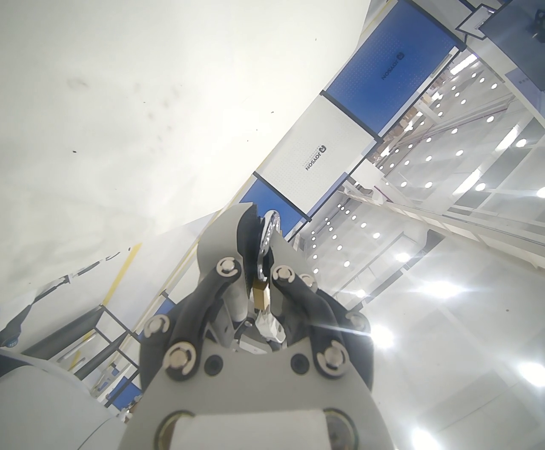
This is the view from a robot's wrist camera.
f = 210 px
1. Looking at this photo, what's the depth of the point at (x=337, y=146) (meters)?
around 2.864 m
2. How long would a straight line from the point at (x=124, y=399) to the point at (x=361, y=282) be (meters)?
around 5.943 m
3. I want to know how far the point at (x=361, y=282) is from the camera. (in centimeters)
around 600.6 cm
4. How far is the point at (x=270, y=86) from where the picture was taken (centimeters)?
around 31.1 cm
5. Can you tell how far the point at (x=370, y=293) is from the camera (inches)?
around 224.2 in
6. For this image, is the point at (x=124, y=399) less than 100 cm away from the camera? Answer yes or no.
no
